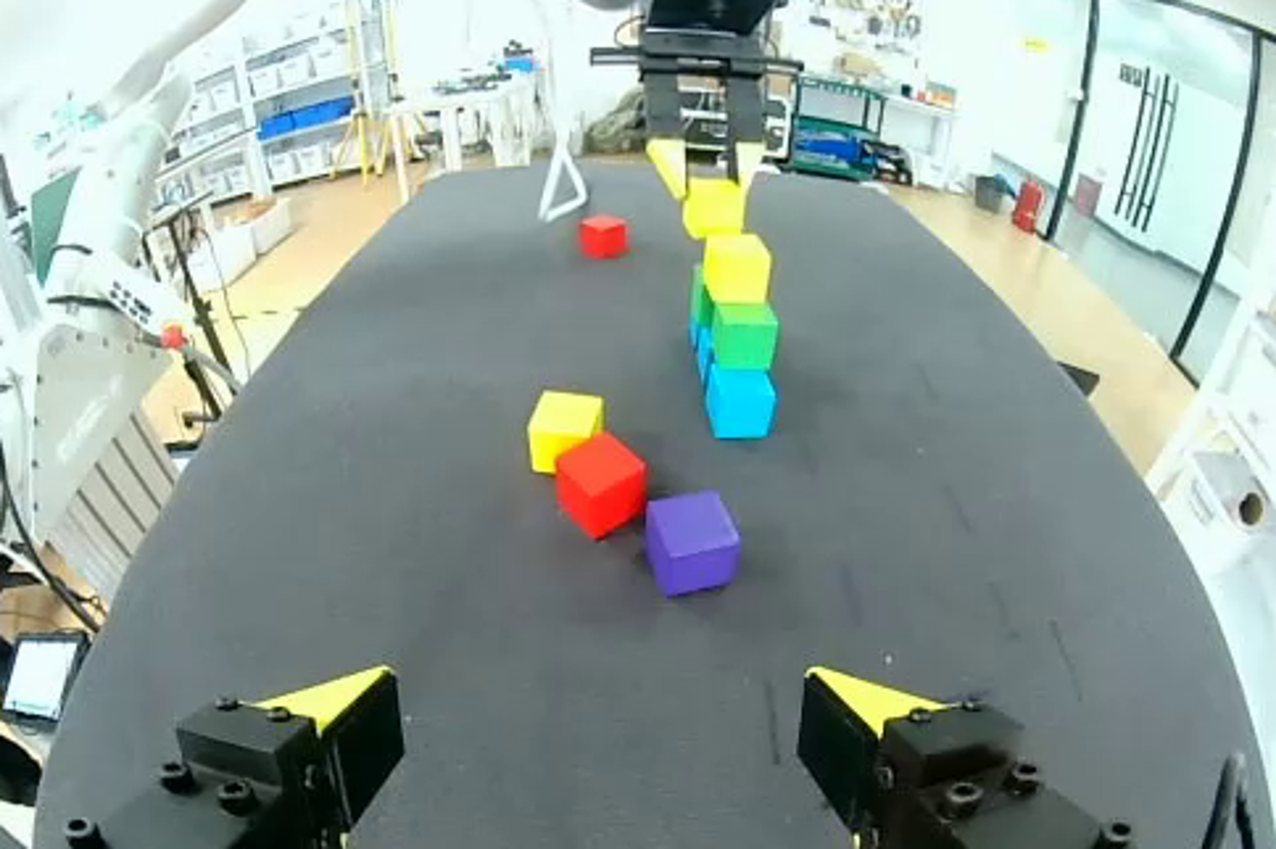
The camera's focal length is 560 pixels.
Q: Does the red cube located at x=599, y=475 stretch wider than 6 cm?
A. Yes
B. No
A: B. No
Q: Not the length, the width: how wide is the blue cube located at x=742, y=396?
A. 3.7 cm
B. 2.6 cm
C. 1.8 cm
D. 5.3 cm
A: A. 3.7 cm
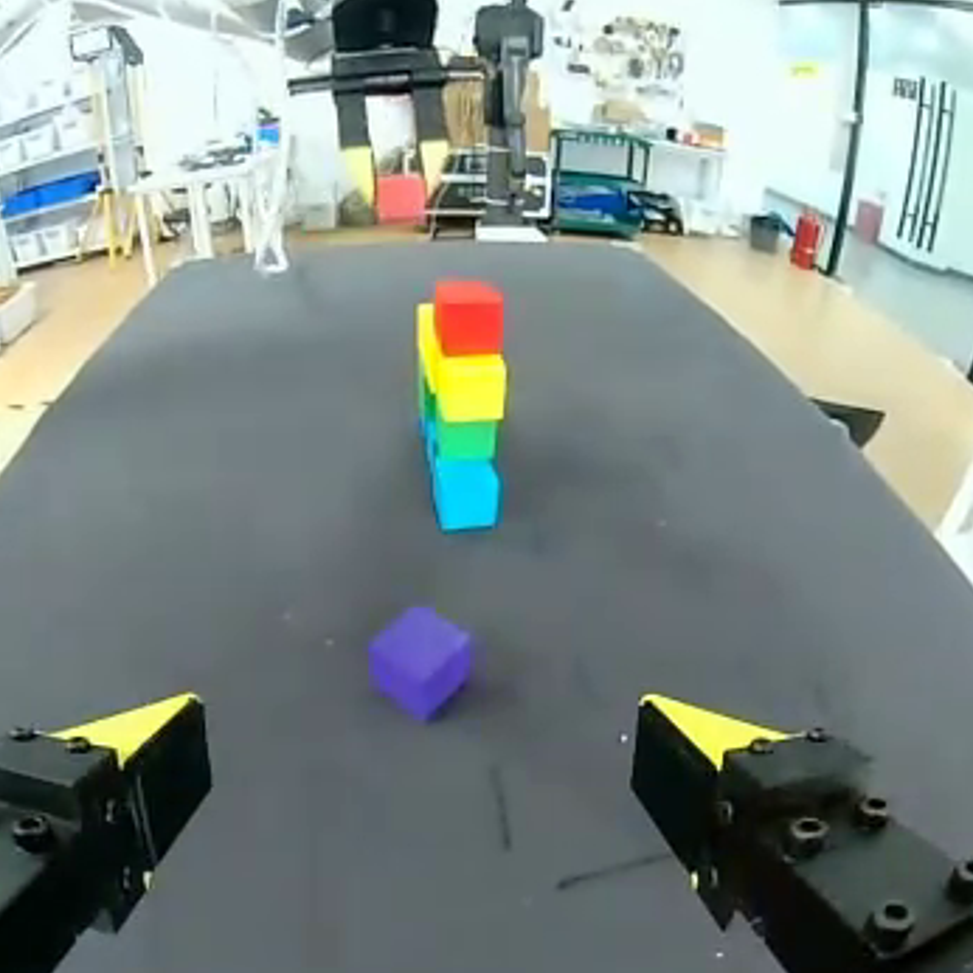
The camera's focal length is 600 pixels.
Q: Does the purple cube located at x=420, y=659 stretch wider than 2 cm?
A. Yes
B. No
A: A. Yes
